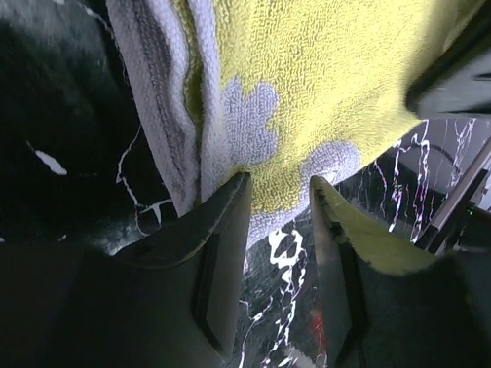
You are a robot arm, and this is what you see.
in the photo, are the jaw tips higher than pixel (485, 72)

no

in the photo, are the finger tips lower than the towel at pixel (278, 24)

yes

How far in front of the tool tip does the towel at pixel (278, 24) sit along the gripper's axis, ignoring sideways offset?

28 mm

